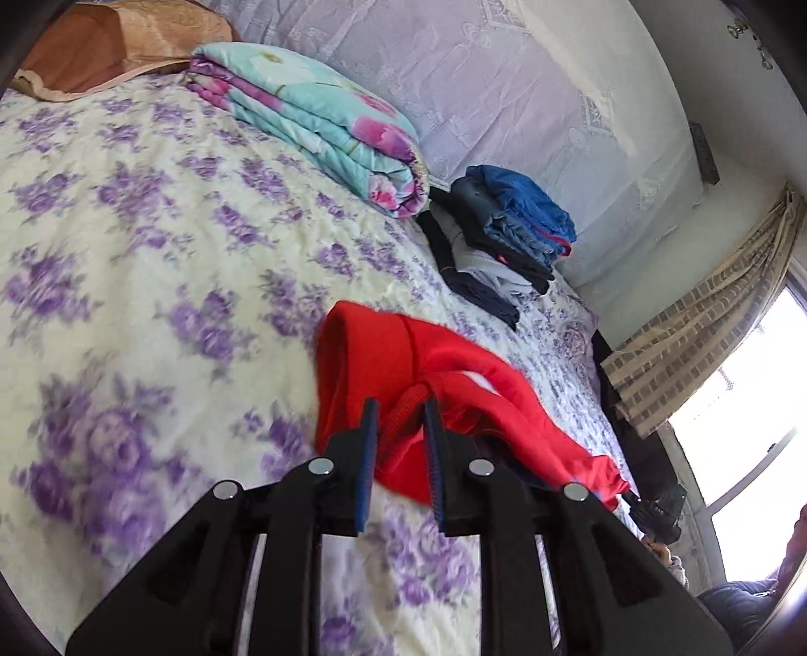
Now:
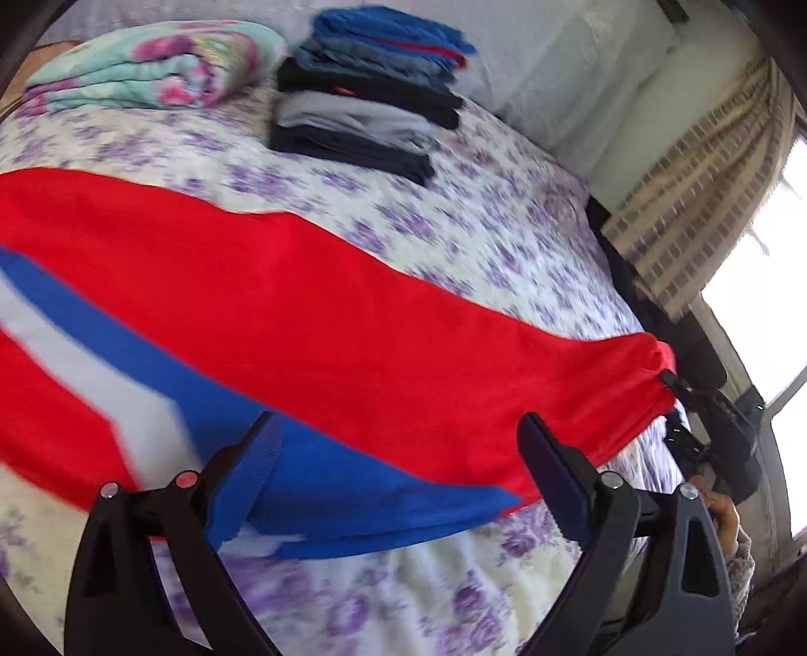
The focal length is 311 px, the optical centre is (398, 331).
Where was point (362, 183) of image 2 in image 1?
[496, 334]
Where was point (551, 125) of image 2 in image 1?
[584, 270]
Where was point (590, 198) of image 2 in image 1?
[596, 331]
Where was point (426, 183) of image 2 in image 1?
[516, 328]
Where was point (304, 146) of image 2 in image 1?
[463, 289]
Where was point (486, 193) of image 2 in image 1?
[533, 328]
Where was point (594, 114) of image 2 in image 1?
[618, 264]
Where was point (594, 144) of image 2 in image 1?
[611, 287]
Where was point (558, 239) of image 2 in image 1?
[570, 368]
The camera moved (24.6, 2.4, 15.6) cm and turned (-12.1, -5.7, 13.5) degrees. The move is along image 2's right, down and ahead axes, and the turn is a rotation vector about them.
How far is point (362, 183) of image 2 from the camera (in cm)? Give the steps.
Match in image 1: (496, 334)
Lens distortion: too large to triangulate
Estimated depth: about 33.2 cm
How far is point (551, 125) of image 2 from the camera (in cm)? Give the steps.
Match in image 1: (584, 270)
Lens distortion: too large to triangulate
Estimated depth: about 71.1 cm
